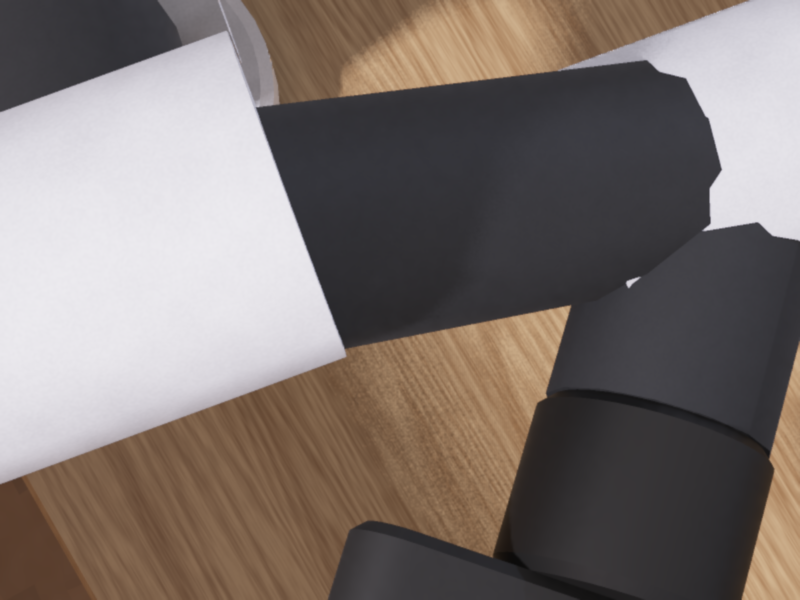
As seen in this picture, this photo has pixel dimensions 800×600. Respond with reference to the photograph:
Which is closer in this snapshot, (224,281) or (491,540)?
(224,281)

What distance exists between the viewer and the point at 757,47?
43.0 centimetres

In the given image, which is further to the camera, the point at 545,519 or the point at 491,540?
the point at 491,540

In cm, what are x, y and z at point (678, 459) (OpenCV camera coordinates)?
(6.2, 3.5, 40.9)

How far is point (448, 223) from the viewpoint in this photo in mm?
389

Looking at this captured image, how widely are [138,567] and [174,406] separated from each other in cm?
25.1

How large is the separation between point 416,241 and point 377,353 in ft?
0.76

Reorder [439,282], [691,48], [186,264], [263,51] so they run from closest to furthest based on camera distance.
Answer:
[186,264] → [439,282] → [691,48] → [263,51]

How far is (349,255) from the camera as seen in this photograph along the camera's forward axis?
1.242 feet

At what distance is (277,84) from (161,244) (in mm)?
277

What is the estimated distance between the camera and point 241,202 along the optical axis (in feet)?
1.14

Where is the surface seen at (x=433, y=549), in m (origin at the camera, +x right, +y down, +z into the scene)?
(0.007, 0.055, 0.408)

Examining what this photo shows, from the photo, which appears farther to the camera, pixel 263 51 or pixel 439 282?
pixel 263 51

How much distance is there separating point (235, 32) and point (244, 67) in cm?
1.2

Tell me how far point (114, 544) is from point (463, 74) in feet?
0.64

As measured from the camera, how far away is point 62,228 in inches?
13.67

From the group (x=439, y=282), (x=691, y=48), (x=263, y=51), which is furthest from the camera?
(x=263, y=51)

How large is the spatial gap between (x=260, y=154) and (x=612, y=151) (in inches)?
3.76

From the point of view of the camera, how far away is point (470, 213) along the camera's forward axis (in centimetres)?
39.1

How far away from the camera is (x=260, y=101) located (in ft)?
1.93

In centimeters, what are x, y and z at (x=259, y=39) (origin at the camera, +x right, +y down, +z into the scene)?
(-4.5, -8.3, 59.1)

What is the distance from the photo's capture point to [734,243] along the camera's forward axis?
424mm

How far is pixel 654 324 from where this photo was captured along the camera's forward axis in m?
0.42
